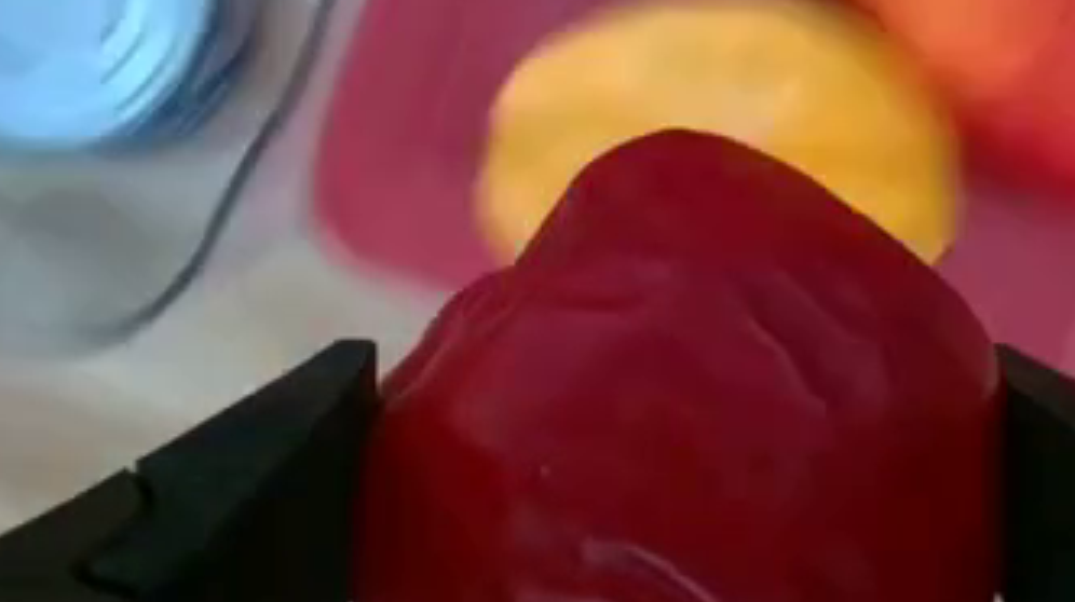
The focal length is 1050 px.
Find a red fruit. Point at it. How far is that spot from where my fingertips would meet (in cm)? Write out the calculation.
Where the fingertips would meet: at (668, 385), depth ≈ 10.9 cm
Red fruit: at (678, 506), depth ≈ 7.7 cm
Ahead = object depth - fingertip depth = 7.7 - 10.9 = -3.2 cm
Right of the fingertips ≈ -0.2 cm
Down from the fingertips ≈ 0.3 cm
Straight-line distance = √(ahead² + right² + down²) = √((-3.2)² + (-0.2)² + 0.3²) = 3.2 cm
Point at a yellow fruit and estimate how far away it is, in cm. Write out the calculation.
Position in the image: (749, 66)
Opposite edges: (494, 121), (947, 125)
Size in pixels = √((947 - 494)² + (125 - 121)²) = 453 px
Physical size ≈ 9.4 cm
Depth = focal length × physical size / size in pixels = 1050 × 9.4 / 453 = 21.8 cm
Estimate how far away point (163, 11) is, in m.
0.244
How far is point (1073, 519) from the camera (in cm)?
8.3
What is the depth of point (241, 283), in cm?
28.0
